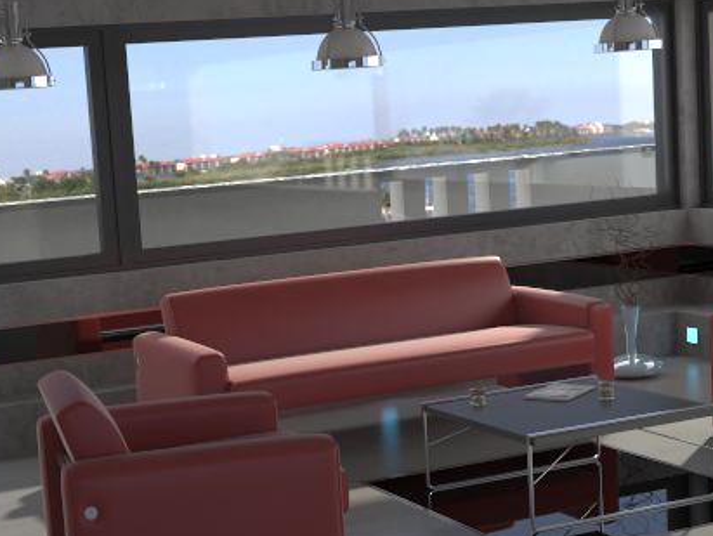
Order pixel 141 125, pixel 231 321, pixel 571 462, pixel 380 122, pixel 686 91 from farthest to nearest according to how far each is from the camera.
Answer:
pixel 686 91 > pixel 380 122 > pixel 141 125 > pixel 231 321 > pixel 571 462

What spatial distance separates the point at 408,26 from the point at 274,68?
38.6 inches

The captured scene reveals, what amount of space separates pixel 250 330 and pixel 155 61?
6.20 ft

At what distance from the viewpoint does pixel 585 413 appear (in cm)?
710

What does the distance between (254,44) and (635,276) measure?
2884 mm

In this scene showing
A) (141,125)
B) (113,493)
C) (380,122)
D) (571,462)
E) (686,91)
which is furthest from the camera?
(686,91)

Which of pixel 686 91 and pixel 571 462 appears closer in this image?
pixel 571 462

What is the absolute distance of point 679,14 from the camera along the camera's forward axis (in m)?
11.1

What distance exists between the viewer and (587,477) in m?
7.61

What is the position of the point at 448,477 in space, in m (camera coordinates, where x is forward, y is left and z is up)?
(7.76, -0.46, -1.06)

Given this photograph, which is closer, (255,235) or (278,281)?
(278,281)

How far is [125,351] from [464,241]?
2470mm

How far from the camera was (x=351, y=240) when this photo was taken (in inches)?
399

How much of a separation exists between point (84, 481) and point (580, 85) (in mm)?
6347

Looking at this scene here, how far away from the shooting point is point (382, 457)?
8.28 m

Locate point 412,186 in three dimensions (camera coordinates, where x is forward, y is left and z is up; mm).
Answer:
(10377, -367, 544)

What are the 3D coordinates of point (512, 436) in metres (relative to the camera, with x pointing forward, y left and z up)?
(6.80, -0.68, -0.74)

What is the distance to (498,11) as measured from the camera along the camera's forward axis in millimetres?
10497

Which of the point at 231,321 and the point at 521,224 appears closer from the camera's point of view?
the point at 231,321

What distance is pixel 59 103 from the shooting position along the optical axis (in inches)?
364

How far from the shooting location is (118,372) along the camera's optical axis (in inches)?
369

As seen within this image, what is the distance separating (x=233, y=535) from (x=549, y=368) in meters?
3.51

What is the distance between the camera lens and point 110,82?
9.31 m
